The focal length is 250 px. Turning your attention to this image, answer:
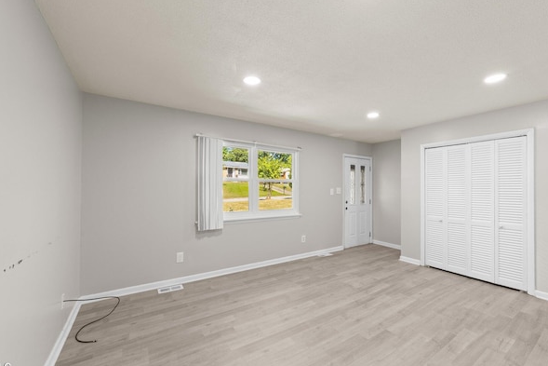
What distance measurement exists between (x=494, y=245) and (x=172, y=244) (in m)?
4.59

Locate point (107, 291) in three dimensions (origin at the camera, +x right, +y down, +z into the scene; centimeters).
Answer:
(-205, 133, 305)

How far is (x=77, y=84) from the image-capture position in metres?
2.78

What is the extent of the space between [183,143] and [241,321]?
8.12 ft

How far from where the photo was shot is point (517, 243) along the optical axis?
10.7ft

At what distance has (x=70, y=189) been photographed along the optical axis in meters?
2.52

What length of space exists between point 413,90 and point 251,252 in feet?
10.8

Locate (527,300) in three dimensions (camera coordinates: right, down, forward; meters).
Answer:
(3.10, 1.44, 2.95)

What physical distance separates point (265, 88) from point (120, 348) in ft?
9.37

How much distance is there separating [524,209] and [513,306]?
128cm

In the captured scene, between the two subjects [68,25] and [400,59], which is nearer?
[68,25]

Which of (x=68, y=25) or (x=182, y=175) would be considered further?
(x=182, y=175)

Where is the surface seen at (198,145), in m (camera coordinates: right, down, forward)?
(-1.12, -0.55, 3.70)

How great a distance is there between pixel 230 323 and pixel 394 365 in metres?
1.50

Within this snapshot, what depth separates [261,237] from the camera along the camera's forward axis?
431 cm

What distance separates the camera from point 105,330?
92.7 inches

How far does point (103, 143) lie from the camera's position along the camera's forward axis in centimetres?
309

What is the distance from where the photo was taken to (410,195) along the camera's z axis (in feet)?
14.8

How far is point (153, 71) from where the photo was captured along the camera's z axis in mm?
2462

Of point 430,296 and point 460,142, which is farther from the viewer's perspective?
point 460,142

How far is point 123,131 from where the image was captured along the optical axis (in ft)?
10.5

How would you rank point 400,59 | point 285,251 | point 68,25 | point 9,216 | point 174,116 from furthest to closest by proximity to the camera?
point 285,251 → point 174,116 → point 400,59 → point 68,25 → point 9,216

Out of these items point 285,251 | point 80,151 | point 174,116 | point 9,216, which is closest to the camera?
point 9,216
